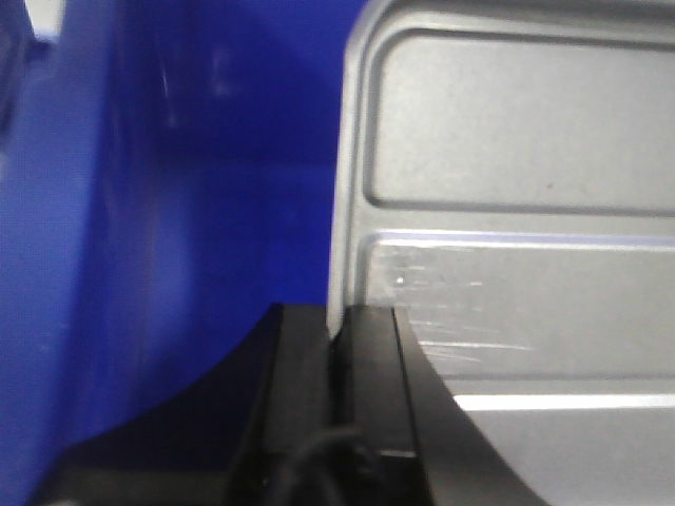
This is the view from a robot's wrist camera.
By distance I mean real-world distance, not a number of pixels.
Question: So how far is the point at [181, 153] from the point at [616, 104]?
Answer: 10.6 in

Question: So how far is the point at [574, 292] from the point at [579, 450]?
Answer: 1.6 in

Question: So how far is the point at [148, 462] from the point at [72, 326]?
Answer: 2.9 in

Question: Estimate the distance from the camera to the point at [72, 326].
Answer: 4.8 in

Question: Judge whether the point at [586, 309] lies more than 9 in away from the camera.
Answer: No

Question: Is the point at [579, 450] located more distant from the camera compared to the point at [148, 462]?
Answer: Yes

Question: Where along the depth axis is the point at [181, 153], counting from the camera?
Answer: 13.5 in

